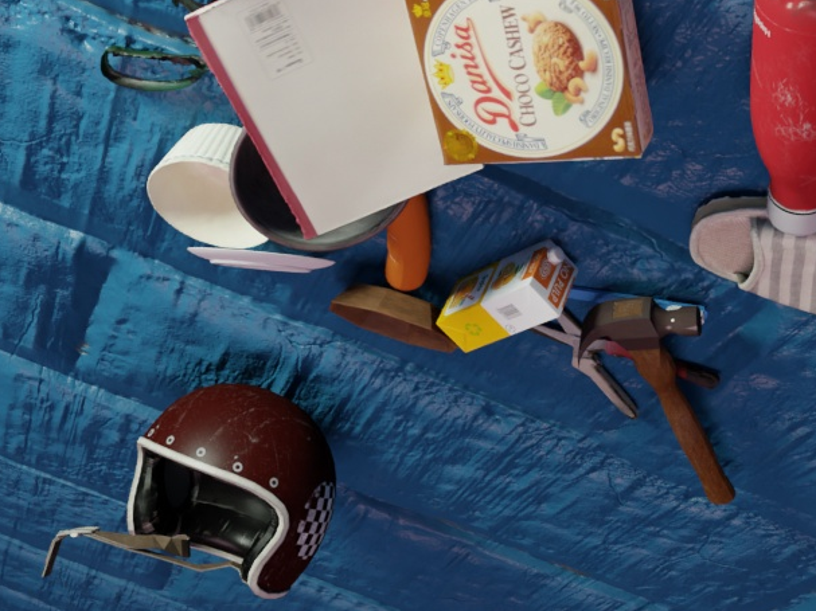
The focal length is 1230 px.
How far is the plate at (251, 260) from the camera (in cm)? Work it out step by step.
Edges: (188, 250), (332, 264)
Real size ≈ 13.2 cm
Apparent size = √((332 - 188)² + (264 - 250)²) = 145 px
Depth = focal length · real size / apparent size = 1230 · 13.2 / 145 = 112.0 cm
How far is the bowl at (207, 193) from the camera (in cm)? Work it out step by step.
Edges: (210, 122), (210, 245)
Real size ≈ 10.6 cm
Apparent size = 245 - 122 = 123 px
Depth = focal length · real size / apparent size = 1230 · 10.6 / 123 = 106.0 cm
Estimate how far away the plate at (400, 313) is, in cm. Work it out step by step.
Edges: (330, 304), (456, 346)
Real size ≈ 12.4 cm
Apparent size = √((456 - 330)² + (346 - 304)²) = 133 px
Depth = focal length · real size / apparent size = 1230 · 12.4 / 133 = 114.7 cm
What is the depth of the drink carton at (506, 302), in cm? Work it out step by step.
Edges: (438, 327), (576, 267)
Real size ≈ 13.0 cm
Apparent size = √((576 - 438)² + (327 - 267)²) = 150 px
Depth = focal length · real size / apparent size = 1230 · 13.0 / 150 = 106.6 cm
